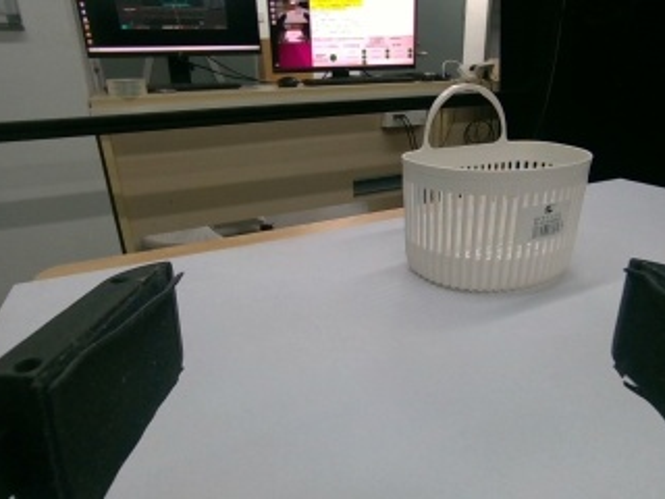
Question: Can the hand, opened 70 mm, get around the basket?
Answer: no

Question: Identify the one closer to the camera: the basket or the handle.
Answer: the basket

